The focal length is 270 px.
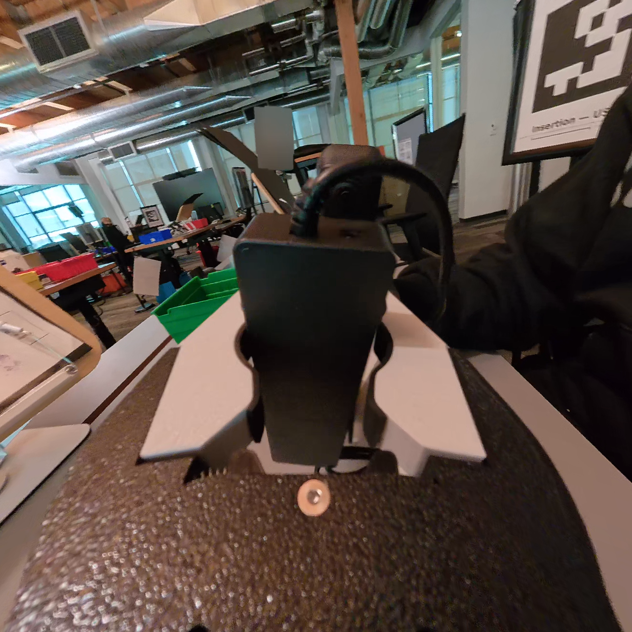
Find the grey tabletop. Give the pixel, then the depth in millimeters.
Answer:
[537, 416], 249 millimeters

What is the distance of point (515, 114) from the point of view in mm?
583

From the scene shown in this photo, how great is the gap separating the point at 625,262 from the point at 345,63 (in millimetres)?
4164

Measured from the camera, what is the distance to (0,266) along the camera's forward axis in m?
0.352

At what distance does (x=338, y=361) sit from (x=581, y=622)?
76mm

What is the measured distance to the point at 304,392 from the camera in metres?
0.115

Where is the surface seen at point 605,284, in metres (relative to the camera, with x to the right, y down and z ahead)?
(0.291, -0.032, 0.267)

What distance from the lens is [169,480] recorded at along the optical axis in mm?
56

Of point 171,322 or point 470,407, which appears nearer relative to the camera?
point 470,407

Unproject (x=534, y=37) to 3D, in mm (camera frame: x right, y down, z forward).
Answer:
(424, -541, 516)

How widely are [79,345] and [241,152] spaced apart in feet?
3.142

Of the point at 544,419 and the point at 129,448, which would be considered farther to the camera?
the point at 544,419

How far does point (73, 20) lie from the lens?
100.05 inches

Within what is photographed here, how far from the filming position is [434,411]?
7.0 centimetres

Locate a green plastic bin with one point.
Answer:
(195,304)

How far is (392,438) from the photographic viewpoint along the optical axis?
0.227 feet

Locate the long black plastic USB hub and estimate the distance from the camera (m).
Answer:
[313,328], 0.094 m

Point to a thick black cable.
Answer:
[447, 232]

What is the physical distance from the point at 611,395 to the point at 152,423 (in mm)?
380

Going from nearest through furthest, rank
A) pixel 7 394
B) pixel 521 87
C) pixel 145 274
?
pixel 7 394 < pixel 521 87 < pixel 145 274

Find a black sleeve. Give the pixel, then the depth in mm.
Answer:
[533, 283], 331 mm

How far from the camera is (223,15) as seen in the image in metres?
2.643
